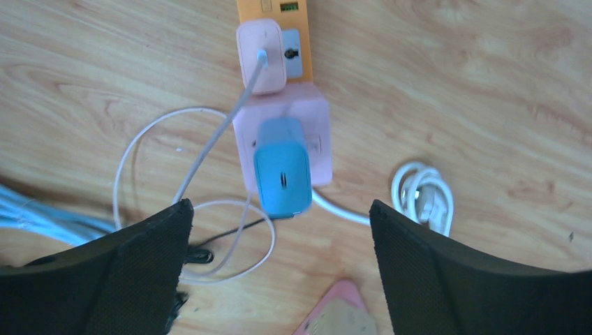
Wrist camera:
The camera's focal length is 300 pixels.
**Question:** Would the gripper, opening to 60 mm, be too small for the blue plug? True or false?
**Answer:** False

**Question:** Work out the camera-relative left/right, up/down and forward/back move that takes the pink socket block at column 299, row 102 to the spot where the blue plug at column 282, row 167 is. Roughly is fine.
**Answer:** Left 9 mm, down 39 mm, back 25 mm

